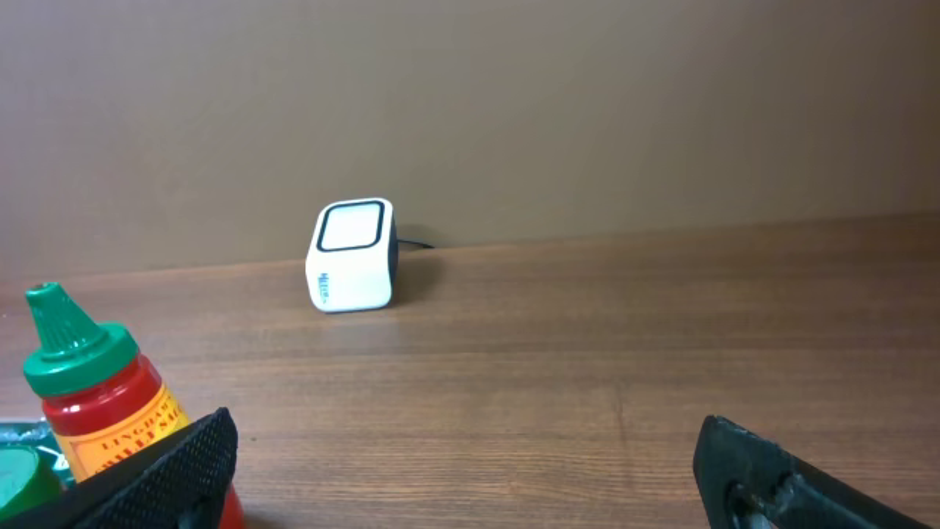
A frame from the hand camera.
Which way is the green cap located at (85, 351) from the gripper, left or right?
Left

Give the along-axis distance from the fingertip plane to the green cap located at (85, 351). Roughly is fine.
0.10 m

